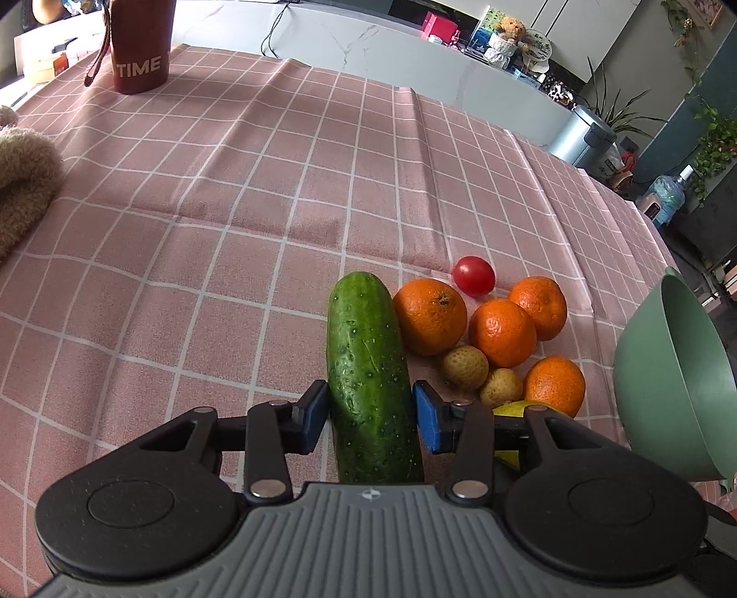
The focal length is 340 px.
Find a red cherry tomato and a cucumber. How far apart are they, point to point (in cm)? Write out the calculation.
Red cherry tomato: pixel (474, 277), depth ≈ 21.8 cm
Cucumber: pixel (372, 405), depth ≈ 12.9 cm
Difference across the image ≈ 8.9 cm
Depth difference = 21.8 − 12.9 = 8.9 cm
Straight-line distance = √(difference across the image² + depth difference²) = √(8.9² + 8.9²) = 12.6 cm
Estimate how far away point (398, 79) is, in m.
1.322
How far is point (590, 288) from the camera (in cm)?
29.6
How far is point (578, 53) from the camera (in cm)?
122.9
